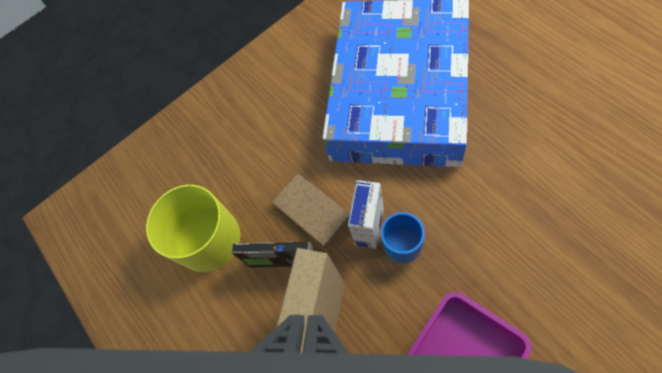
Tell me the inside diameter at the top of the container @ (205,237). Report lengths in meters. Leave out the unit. 0.056
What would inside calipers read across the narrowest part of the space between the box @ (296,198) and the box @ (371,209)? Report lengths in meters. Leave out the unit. 0.007
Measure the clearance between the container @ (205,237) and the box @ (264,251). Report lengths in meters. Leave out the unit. 0.013
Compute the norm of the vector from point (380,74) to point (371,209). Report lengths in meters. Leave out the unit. 0.125
